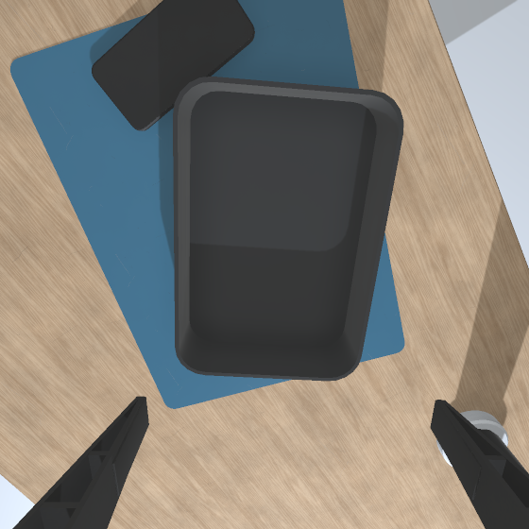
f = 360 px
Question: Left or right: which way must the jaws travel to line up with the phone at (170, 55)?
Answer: The phone at (170, 55)? left.

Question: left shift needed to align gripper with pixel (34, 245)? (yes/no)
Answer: yes

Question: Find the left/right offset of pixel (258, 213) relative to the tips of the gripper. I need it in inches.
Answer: Around 0.7 inches to the left.

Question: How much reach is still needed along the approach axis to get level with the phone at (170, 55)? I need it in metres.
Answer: Approx. 0.273 metres.

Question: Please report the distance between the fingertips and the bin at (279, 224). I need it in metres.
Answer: It's 0.286 metres.

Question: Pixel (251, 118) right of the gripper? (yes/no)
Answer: no

